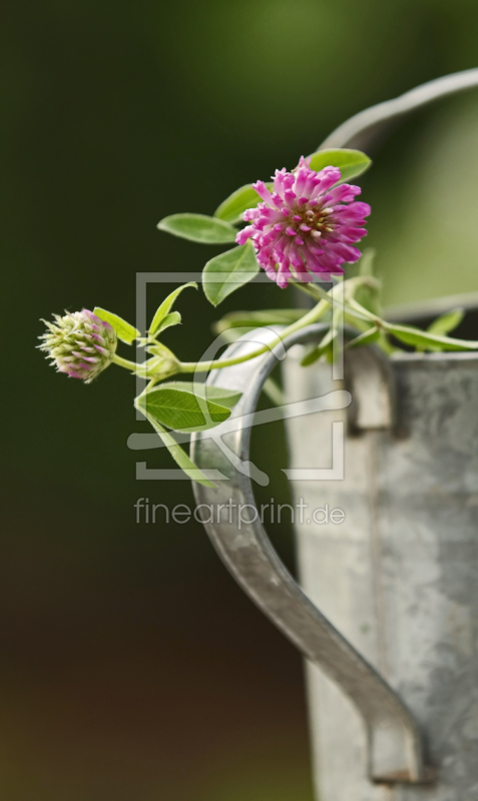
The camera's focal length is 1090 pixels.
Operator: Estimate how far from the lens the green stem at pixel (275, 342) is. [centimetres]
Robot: 27.4
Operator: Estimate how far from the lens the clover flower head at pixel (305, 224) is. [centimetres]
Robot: 25.2
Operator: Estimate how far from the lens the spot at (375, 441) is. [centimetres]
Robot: 31.6
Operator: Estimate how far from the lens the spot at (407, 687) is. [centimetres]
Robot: 31.5
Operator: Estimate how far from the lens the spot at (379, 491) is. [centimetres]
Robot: 31.8
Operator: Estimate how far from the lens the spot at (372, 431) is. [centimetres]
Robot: 31.4
